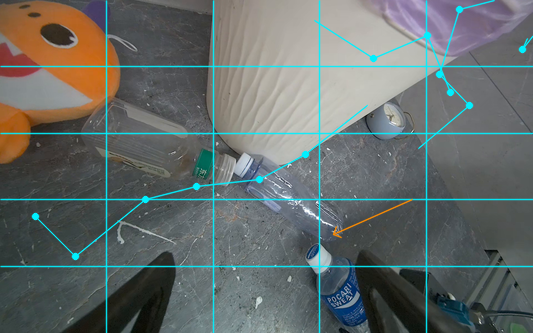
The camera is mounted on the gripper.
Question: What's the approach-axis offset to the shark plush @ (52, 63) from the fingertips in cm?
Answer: 12.8

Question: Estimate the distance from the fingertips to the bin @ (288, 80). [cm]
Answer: 13.4

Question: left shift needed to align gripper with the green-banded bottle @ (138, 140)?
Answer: Yes

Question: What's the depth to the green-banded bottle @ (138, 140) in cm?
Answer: 20.6

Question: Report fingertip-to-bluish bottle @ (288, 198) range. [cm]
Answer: 17.1

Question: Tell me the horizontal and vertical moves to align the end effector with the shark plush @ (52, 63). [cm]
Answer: 19.3 to the left, then 8.3 up

